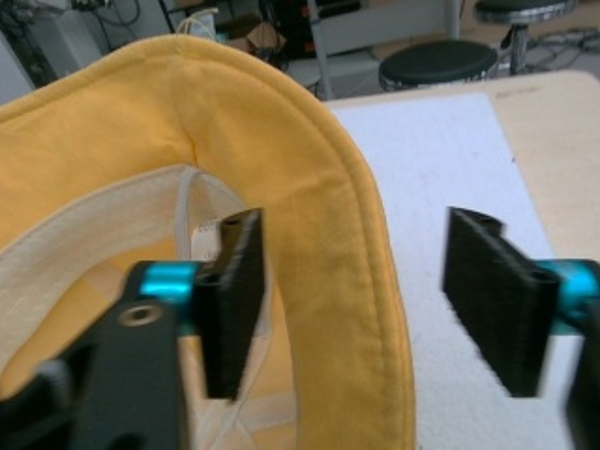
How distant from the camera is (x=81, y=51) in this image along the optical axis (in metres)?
2.867

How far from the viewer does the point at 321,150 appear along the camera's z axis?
0.095 metres

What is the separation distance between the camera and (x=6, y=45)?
2.215 metres

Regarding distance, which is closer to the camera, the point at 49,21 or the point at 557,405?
the point at 557,405

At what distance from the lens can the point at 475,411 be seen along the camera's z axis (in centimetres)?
15.4

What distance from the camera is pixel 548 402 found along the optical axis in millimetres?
150

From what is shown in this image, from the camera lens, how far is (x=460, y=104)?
36.3cm

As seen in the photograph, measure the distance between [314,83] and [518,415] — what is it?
7.984ft

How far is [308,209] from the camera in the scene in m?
0.097

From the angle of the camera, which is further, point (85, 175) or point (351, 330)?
point (85, 175)

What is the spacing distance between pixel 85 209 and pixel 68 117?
0.112ft

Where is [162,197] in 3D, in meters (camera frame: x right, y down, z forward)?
(-0.053, -0.010, 0.157)

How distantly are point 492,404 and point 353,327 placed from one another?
11.4 cm

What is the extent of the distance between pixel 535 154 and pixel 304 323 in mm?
290

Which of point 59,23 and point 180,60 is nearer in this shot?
point 180,60

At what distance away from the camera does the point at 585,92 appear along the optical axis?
0.368 meters

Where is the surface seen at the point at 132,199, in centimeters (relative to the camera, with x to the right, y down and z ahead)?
(-6.4, -1.0, 15.7)

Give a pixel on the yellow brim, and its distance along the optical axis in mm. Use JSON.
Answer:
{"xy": [319, 197], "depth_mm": 94}
